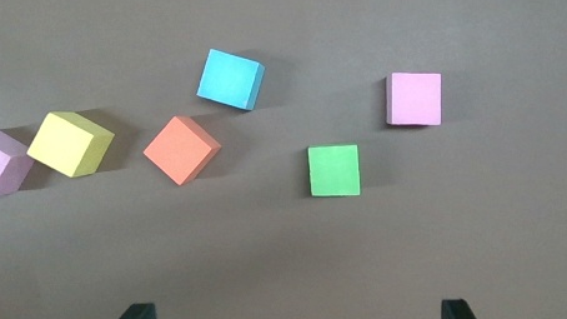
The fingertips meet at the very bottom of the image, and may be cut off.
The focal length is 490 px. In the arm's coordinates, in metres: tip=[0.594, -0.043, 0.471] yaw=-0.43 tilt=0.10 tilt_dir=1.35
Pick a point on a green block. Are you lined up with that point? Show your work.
Green block: at (334, 165)
Going straight down, the gripper lands at: (327, 173)
Offset right in the image ≈ 0.009 m
Offset up in the image ≈ 0.010 m
Image right, in the arm's axes = (cos(yaw), sin(yaw)) = (cos(-0.43), sin(-0.43)) = (0.909, -0.417)
Image up, in the arm's axes = (-sin(yaw), cos(yaw)) = (0.417, 0.909)
Move = offset right · image right + offset up · image up = 0.009 · (0.909, -0.417) + 0.010 · (0.417, 0.909) = (0.012, 0.005) m
New position = tip + move = (0.594, -0.043) + (0.012, 0.005) = (0.606, -0.038) m
Distance to move = √(0.012² + 0.005²) = 0.013 m
Lined up (within 0.02 m)? 0.013 < 0.02, so yes
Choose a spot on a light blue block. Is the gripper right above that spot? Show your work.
Light blue block: at (231, 79)
Going straight down, the gripper lands at: (327, 173)
Offset right in the image ≈ -0.113 m
Offset up in the image ≈ 0.114 m
Image right, in the arm's axes = (cos(yaw), sin(yaw)) = (cos(-0.43), sin(-0.43)) = (0.909, -0.417)
Image up, in the arm's axes = (-sin(yaw), cos(yaw)) = (0.417, 0.909)
Move = offset right · image right + offset up · image up = -0.113 · (0.909, -0.417) + 0.114 · (0.417, 0.909) = (-0.055, 0.151) m
New position = tip + move = (0.594, -0.043) + (-0.055, 0.151) = (0.539, 0.108) m
Distance to move = √((-0.055)² + 0.151²) = 0.161 m
Lined up (within 0.02 m)? 0.161 ≥ 0.02, so no
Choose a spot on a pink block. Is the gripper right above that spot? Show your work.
Pink block: at (414, 91)
Going straight down, the gripper lands at: (327, 173)
Offset right in the image ≈ 0.104 m
Offset up in the image ≈ 0.096 m
Image right, in the arm's axes = (cos(yaw), sin(yaw)) = (cos(-0.43), sin(-0.43)) = (0.909, -0.417)
Image up, in the arm's axes = (-sin(yaw), cos(yaw)) = (0.417, 0.909)
Move = offset right · image right + offset up · image up = 0.104 · (0.909, -0.417) + 0.096 · (0.417, 0.909) = (0.135, 0.044) m
New position = tip + move = (0.594, -0.043) + (0.135, 0.044) = (0.729, 0.001) m
Distance to move = √(0.135² + 0.044²) = 0.142 m
Lined up (within 0.02 m)? 0.142 ≥ 0.02, so no
